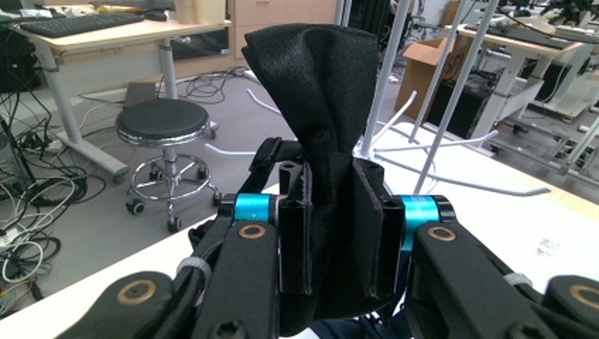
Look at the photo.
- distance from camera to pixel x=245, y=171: 1.62 m
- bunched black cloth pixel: x=318, y=85
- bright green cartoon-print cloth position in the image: bright green cartoon-print cloth not visible
